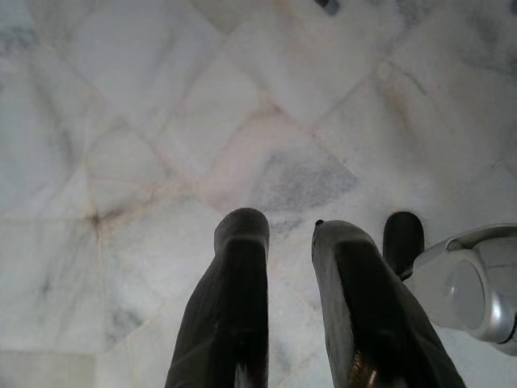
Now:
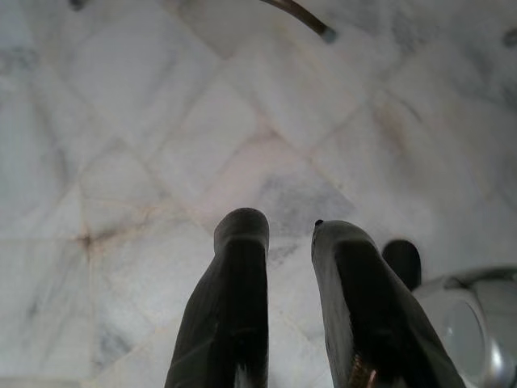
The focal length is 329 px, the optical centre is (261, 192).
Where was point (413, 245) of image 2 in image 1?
[416, 216]
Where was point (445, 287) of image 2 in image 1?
[448, 249]
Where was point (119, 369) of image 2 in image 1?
[132, 341]
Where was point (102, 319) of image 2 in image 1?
[113, 295]
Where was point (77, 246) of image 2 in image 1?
[86, 225]
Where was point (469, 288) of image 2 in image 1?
[472, 248]
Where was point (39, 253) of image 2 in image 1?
[49, 233]
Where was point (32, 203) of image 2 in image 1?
[39, 184]
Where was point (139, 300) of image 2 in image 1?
[148, 276]
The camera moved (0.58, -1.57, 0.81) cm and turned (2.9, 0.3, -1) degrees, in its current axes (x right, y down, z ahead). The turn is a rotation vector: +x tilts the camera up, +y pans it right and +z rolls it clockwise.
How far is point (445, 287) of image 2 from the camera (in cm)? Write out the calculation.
Same point in image 1: (448, 249)
Lens distortion: small
Corrected for the turn = (448, 249) rotated by (-2.9, -0.3, 1) degrees = (446, 269)
Disparity in y = 269 - 287 = -18 px
Pixels from centre = 269 - 192 = 77 px
Depth = (focal length · move down - pixels from centre · move ahead) / disparity = (329 · (-1.57) - 77 · 0.81) / (-18) = (-516.53 - 62.37) / (-18) = -578.9 / (-18) = 32.2 cm
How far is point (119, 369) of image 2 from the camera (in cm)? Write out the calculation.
Same point in image 1: (132, 341)
Lens distortion: small
Corrected for the turn = (132, 341) rotated by (-2.9, -0.3, 1) degrees = (124, 360)
Disparity in y = 360 - 369 = -9 px, too small to triangulate
Estimated depth ≈ 70.5 cm
